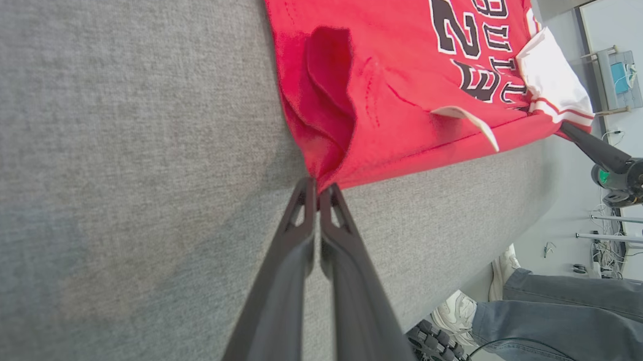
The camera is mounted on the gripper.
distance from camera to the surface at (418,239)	201 millimeters
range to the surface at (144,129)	93 millimeters
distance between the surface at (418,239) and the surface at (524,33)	277 millimeters
